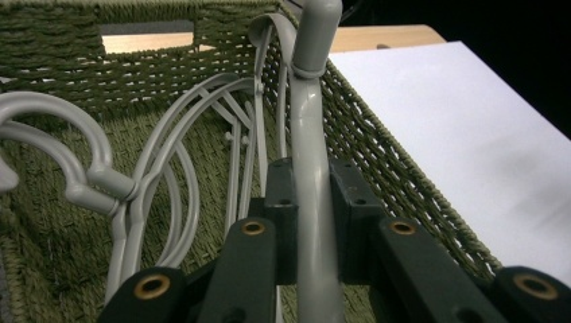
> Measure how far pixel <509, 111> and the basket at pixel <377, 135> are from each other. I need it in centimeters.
Approximately 51.6 cm
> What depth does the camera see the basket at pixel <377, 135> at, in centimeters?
Approximately 24.4 cm
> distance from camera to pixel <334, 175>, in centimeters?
Approximately 9.5 cm
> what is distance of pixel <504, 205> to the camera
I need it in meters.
Approximately 0.420 m
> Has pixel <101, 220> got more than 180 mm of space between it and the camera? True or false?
True
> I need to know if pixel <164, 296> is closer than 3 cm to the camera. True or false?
False
